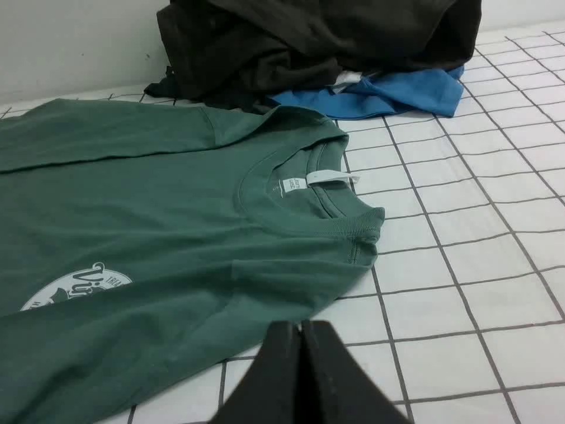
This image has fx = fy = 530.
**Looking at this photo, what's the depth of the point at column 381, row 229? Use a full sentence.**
The point at column 381, row 229 appears at a camera distance of 0.393 meters.

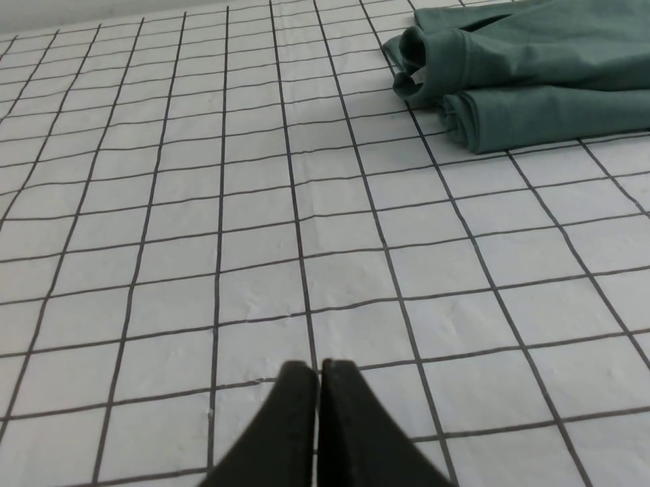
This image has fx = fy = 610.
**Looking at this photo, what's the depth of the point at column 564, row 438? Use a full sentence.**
The point at column 564, row 438 appears at a camera distance of 0.250 meters.

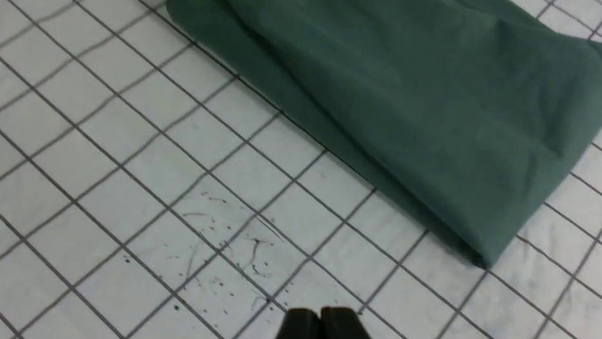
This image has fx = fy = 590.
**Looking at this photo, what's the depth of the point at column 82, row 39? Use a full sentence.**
The point at column 82, row 39 appears at a camera distance of 0.512 meters.

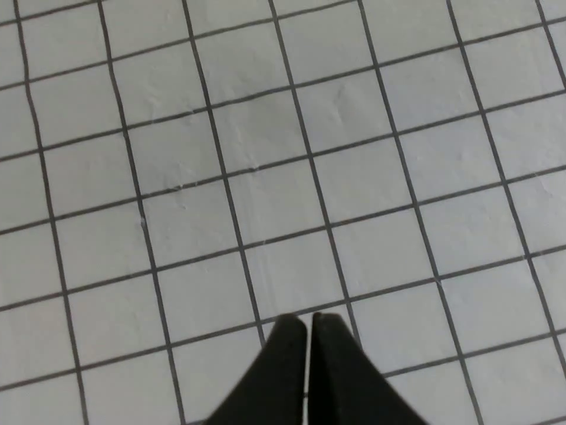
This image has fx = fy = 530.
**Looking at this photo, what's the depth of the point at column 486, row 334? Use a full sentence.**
The point at column 486, row 334 appears at a camera distance of 0.270 meters.

